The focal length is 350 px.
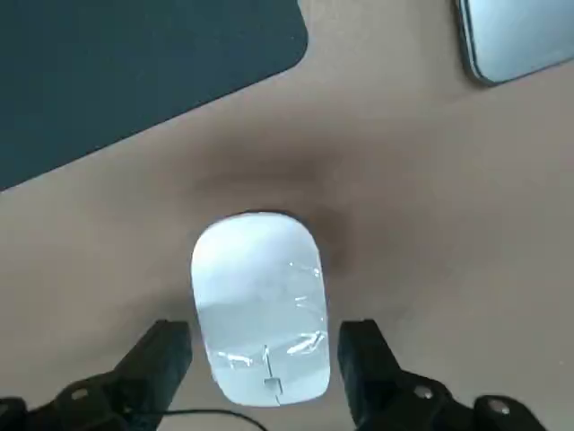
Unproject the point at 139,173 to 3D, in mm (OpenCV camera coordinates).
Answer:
(-66, -20, 152)

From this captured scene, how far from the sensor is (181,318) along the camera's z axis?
0.586ft

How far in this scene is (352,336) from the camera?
123mm

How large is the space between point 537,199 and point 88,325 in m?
0.229

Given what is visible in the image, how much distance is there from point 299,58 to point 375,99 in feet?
0.114

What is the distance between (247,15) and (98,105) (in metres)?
0.071

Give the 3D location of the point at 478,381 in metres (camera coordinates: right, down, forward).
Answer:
(0.106, 0.091, 0.194)

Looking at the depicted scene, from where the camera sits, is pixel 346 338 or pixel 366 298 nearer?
pixel 346 338

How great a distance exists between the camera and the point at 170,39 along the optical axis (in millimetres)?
133

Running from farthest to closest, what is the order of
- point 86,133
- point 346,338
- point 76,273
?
point 76,273 → point 86,133 → point 346,338

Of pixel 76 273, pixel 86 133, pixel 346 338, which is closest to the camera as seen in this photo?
pixel 346 338

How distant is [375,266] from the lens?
168 millimetres

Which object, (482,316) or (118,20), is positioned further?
(482,316)

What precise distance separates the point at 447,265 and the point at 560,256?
55 millimetres

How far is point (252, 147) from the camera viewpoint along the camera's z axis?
0.487 ft

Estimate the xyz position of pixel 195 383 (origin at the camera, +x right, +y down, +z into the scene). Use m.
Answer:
(-0.053, 0.093, 0.194)

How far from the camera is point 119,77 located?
0.453ft

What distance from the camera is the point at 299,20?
0.131 meters

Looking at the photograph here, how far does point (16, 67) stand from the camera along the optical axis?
136 millimetres

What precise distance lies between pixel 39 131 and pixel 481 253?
20.6 cm

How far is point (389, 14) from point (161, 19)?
8.7 cm

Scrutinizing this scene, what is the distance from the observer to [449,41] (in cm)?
13.4

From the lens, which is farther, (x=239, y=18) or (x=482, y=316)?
(x=482, y=316)
